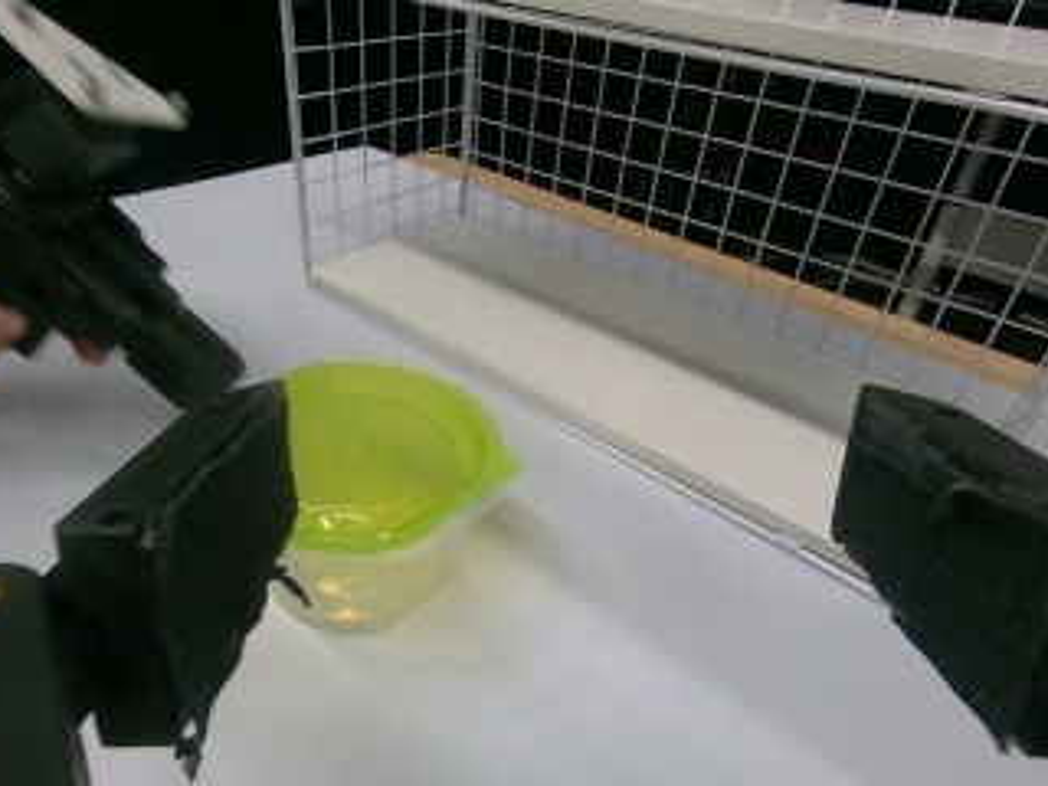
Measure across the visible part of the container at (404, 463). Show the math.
Actual size: about 9.9 cm
Edge pixels: (392, 623), (403, 368)
Size in pixels = sqrt((403 - 392)^2 + (623 - 368)^2) = 255 px
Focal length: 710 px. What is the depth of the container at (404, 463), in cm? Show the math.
Distance = focal length * actual size / size in pixels = 710 * 9.9 / 255 = 27.6 cm
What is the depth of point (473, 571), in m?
0.290
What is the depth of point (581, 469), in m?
0.346
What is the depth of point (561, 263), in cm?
50.6
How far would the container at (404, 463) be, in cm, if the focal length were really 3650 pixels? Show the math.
Distance = focal length * actual size / size in pixels = 3650 * 9.9 / 255 = 141.7 cm
